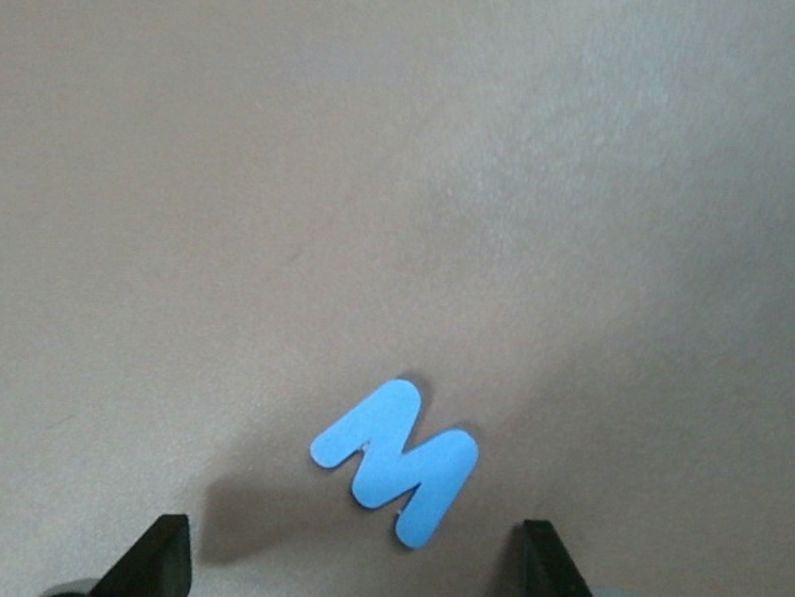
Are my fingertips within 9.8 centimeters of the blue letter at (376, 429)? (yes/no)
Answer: Yes
